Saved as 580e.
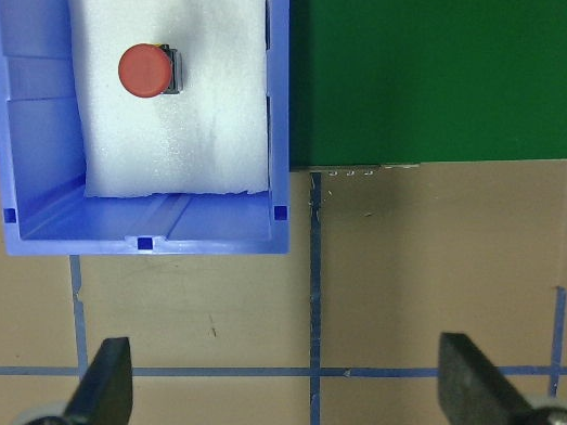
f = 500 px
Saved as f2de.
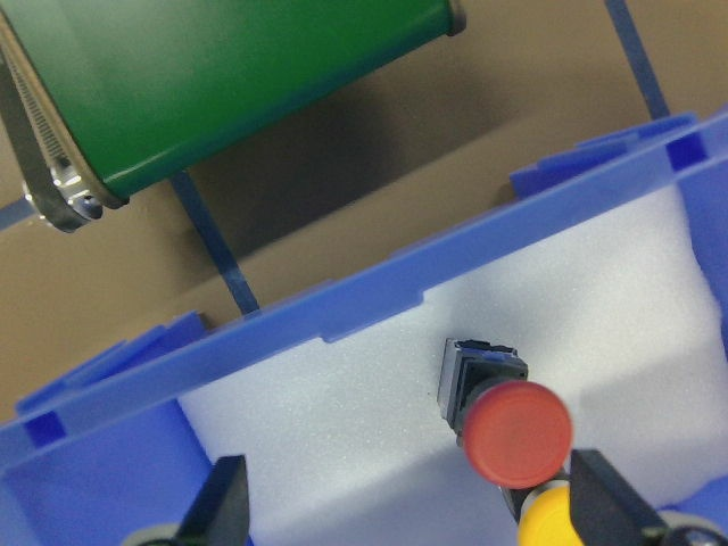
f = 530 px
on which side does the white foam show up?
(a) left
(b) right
b
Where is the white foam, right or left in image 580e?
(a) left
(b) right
a
